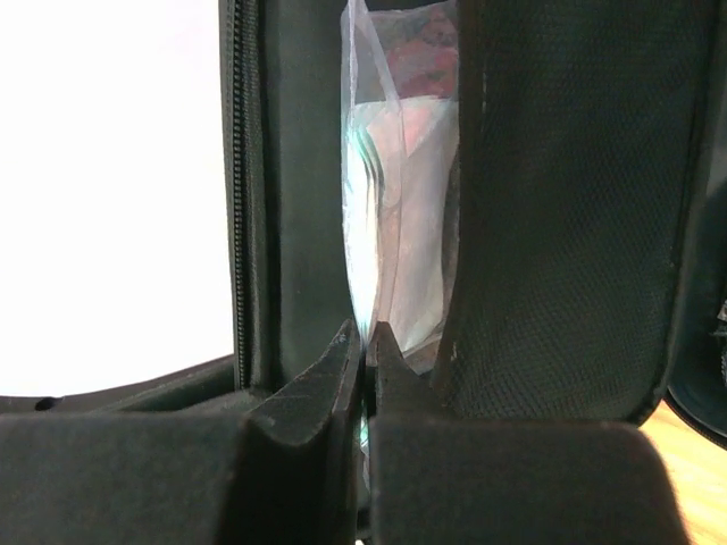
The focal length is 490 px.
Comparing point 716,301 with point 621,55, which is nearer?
point 621,55

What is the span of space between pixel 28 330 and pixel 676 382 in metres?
0.59

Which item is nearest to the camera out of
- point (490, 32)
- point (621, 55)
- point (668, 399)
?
point (490, 32)

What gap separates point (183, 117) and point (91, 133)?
0.322 ft

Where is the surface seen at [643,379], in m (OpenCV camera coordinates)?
(0.140, 0.054, 0.235)

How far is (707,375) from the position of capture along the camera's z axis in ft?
0.94

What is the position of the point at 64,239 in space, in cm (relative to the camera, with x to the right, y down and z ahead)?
(-31.9, -3.6, 53.4)

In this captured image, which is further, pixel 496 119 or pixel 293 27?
pixel 496 119

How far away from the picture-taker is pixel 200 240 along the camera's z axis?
0.61 meters

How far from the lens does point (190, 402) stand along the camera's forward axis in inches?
6.52

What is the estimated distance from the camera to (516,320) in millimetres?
195

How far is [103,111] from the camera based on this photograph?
0.53 metres

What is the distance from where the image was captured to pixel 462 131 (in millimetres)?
162

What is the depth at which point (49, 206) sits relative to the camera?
52.1cm

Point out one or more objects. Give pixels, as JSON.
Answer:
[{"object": "clear plastic packet", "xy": [399, 227]}]

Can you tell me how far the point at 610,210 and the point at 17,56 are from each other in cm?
55.4

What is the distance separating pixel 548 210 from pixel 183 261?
512 mm

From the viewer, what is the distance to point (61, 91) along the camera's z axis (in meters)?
0.51
